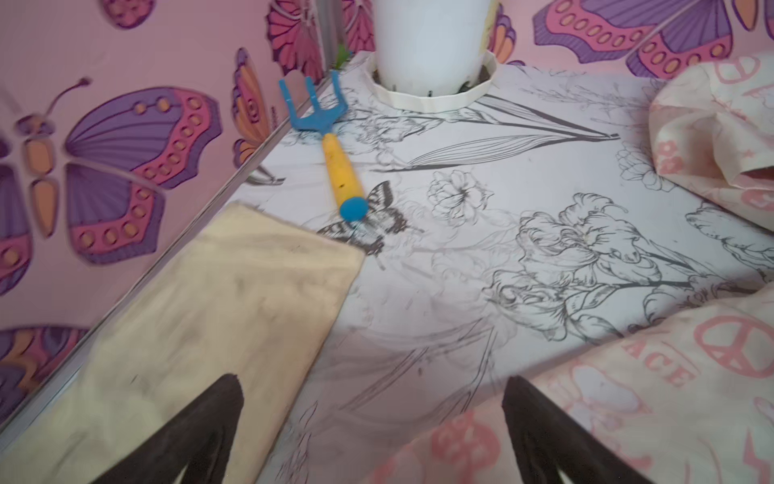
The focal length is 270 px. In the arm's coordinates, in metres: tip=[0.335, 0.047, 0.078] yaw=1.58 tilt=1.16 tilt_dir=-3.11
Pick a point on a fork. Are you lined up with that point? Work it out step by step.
Fork: pixel (341, 167)
Going straight down, the gripper lands at: (383, 422)
Offset right in the picture ~ -0.033 m
Offset up in the picture ~ 0.180 m
Picture right, in the arm's axes = (cos(yaw), sin(yaw)) = (cos(1.58), sin(1.58)) = (-0.009, 1.000)
Picture up, in the arm's axes = (-sin(yaw), cos(yaw)) = (-1.000, -0.009)
Move = offset right * picture right + offset up * picture up = -0.033 * (-0.009, 1.000) + 0.180 * (-1.000, -0.009) = (-0.180, -0.035) m
Target = tip + move = (0.335, 0.047) + (-0.180, -0.035) = (0.155, 0.012) m
Length of the move = sqrt((-0.180)**2 + (-0.035)**2) = 0.183 m
Lined up (within 0.02 m)? 0.183 >= 0.02, so no
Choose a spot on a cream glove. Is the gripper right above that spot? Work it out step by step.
Cream glove: pixel (218, 326)
Going straight down, the gripper lands at: (383, 422)
Offset right in the picture ~ -0.109 m
Offset up in the picture ~ 0.051 m
Picture right, in the arm's axes = (cos(yaw), sin(yaw)) = (cos(1.58), sin(1.58)) = (-0.009, 1.000)
Picture up, in the arm's axes = (-sin(yaw), cos(yaw)) = (-1.000, -0.009)
Move = offset right * picture right + offset up * picture up = -0.109 * (-0.009, 1.000) + 0.051 * (-1.000, -0.009) = (-0.050, -0.109) m
Target = tip + move = (0.335, 0.047) + (-0.050, -0.109) = (0.285, -0.062) m
Length of the move = sqrt((-0.050)**2 + (-0.109)**2) = 0.120 m
Lined up (within 0.02 m)? 0.120 >= 0.02, so no
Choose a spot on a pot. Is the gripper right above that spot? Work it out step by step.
Pot: pixel (432, 50)
Going straight down, the gripper lands at: (383, 422)
Offset right in the picture ~ 0.061 m
Offset up in the picture ~ 0.303 m
Picture right, in the arm's axes = (cos(yaw), sin(yaw)) = (cos(1.58), sin(1.58)) = (-0.009, 1.000)
Picture up, in the arm's axes = (-sin(yaw), cos(yaw)) = (-1.000, -0.009)
Move = offset right * picture right + offset up * picture up = 0.061 * (-0.009, 1.000) + 0.303 * (-1.000, -0.009) = (-0.304, 0.058) m
Target = tip + move = (0.335, 0.047) + (-0.304, 0.058) = (0.031, 0.105) m
Length of the move = sqrt((-0.304)**2 + 0.058**2) = 0.309 m
Lined up (within 0.02 m)? 0.309 >= 0.02, so no
